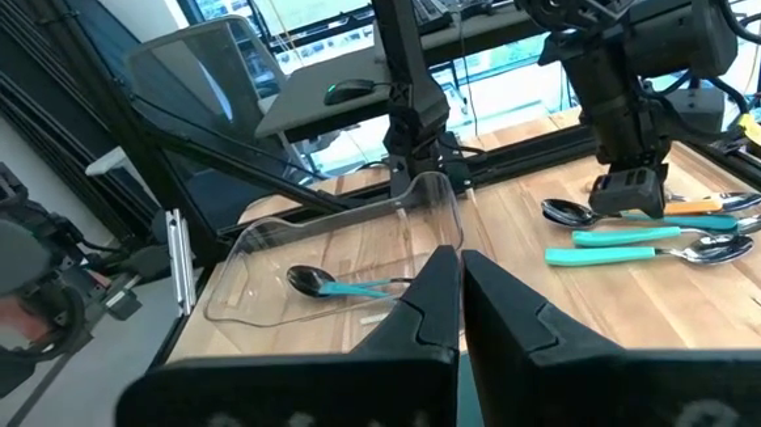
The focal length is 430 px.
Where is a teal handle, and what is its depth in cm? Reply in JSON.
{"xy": [559, 257], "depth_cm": 46.6}
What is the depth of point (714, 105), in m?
0.367
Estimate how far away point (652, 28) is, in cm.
33.4
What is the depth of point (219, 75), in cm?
181.6
